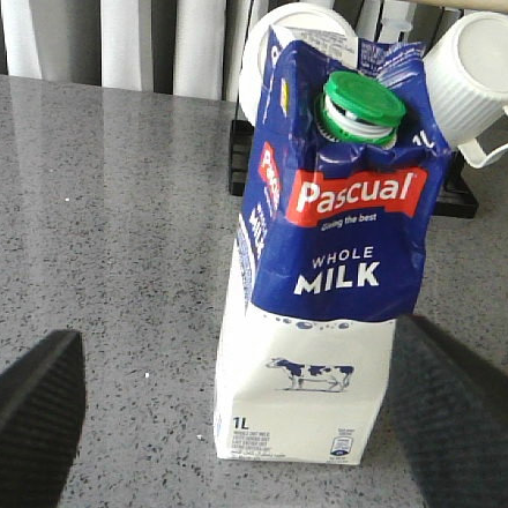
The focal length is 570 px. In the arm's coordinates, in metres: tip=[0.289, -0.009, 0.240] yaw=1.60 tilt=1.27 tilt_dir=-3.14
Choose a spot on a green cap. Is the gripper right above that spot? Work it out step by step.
Green cap: pixel (356, 92)
Going straight down, the gripper lands: below the picture
Error right in the picture ≈ 0.034 m
Error up in the picture ≈ 0.112 m
Picture right, in the arm's axes = (cos(yaw), sin(yaw)) = (cos(1.60), sin(1.60)) = (-0.029, 1.000)
Picture up, in the arm's axes = (-sin(yaw), cos(yaw)) = (-1.000, -0.029)
Move = error right × picture right + error up × picture up = 0.034 × (-0.029, 1.000) + 0.112 × (-1.000, -0.029) = (-0.113, 0.031) m
Goal = tip + move = (0.289, -0.009) + (-0.113, 0.031) = (0.176, 0.022) m
Distance to move = √((-0.113)² + 0.031²) = 0.117 m
Lined up (within 0.02 m)? 0.117 ≥ 0.02, so no
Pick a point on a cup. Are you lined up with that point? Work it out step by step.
Cup: pixel (484, 66)
Going straight down, the gripper lands: below the picture
Error right in the picture ≈ 0.177 m
Error up in the picture ≈ 0.327 m
Picture right, in the arm's axes = (cos(yaw), sin(yaw)) = (cos(1.60), sin(1.60)) = (-0.029, 1.000)
Picture up, in the arm's axes = (-sin(yaw), cos(yaw)) = (-1.000, -0.029)
Move = error right × picture right + error up × picture up = 0.177 × (-0.029, 1.000) + 0.327 × (-1.000, -0.029) = (-0.332, 0.168) m
Goal = tip + move = (0.289, -0.009) + (-0.332, 0.168) = (-0.043, 0.159) m
Distance to move = √((-0.332)² + 0.168²) = 0.372 m
Lined up (within 0.02 m)? 0.372 ≥ 0.02, so no
